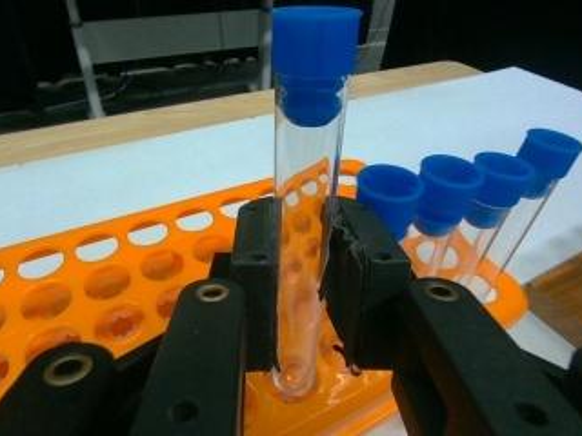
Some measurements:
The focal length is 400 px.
Query: How much distance separates the camera from point [110, 347]? (in centimetres) Just the number.
Result: 12.8
Query: In three-dimensional space, how far apart are the blue cap at pixel [313, 102] and the orange rack at pixel [64, 293]? (in centimetres) Just the number.
Result: 13.5
Query: How far is point [301, 298] away from point [110, 347]? (in centimetres) Just the number.
Result: 7.9
Query: How far would I have to move to get from point [288, 404] to point [522, 40] in a straight line? (in centimetres) Just the number.
Result: 122.5
Query: How much distance separates the camera from the blue cap at pixel [313, 102]? (in centimetres) Just the number.
Result: 6.5
